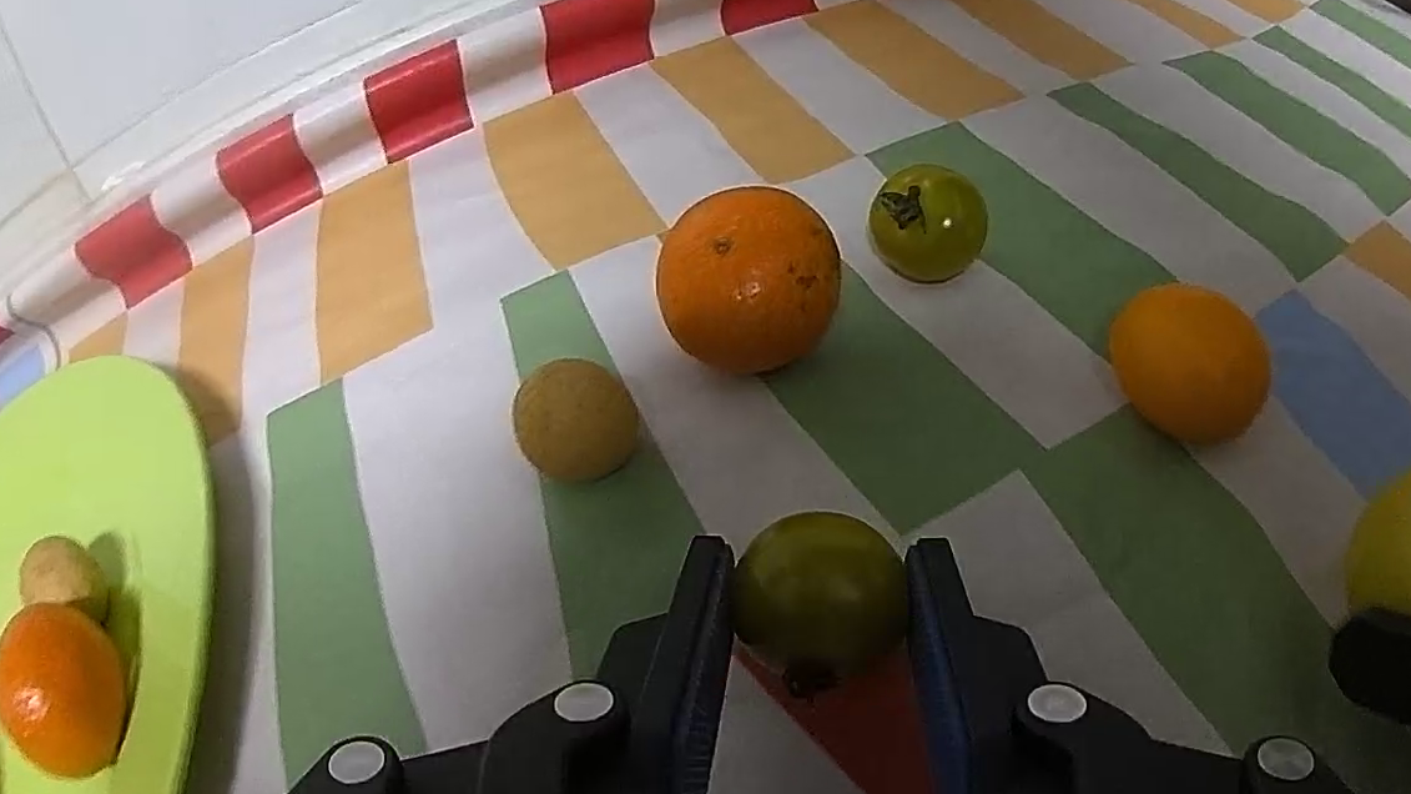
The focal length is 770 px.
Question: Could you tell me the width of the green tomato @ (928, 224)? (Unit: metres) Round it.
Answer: 0.03 metres

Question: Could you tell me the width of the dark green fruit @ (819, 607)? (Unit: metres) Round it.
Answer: 0.03 metres

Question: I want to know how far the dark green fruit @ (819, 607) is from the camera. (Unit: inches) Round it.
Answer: The depth is 4 inches.

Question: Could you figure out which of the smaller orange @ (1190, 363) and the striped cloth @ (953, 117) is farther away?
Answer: The striped cloth is deeper.

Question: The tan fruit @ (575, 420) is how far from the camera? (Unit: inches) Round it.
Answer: Depth: 6 inches.

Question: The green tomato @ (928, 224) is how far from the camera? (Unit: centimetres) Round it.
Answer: Roughly 18 centimetres.

